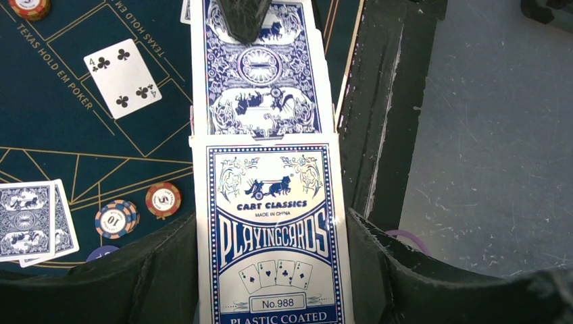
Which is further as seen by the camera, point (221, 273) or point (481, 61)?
point (481, 61)

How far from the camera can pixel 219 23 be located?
13.9cm

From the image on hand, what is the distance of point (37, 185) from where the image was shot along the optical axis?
0.337 meters

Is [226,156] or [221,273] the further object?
[226,156]

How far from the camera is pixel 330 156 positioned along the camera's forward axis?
13.1cm

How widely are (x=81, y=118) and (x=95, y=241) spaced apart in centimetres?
15.0

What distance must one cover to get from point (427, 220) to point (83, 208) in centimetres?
43.8

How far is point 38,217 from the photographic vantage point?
33.4cm

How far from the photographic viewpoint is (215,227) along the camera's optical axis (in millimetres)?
119

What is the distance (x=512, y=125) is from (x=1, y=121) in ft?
2.226

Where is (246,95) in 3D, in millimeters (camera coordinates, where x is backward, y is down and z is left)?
(-133, -32, 20)

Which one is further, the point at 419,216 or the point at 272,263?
the point at 419,216

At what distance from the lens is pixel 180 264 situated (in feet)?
0.301

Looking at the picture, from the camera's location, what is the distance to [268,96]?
0.134 metres

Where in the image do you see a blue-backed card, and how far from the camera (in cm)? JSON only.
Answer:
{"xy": [259, 74], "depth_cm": 13.6}

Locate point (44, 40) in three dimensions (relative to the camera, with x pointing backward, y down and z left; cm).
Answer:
(-35.3, -15.2, 30.3)

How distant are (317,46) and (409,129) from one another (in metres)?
0.304

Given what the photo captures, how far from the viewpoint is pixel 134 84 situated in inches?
14.27
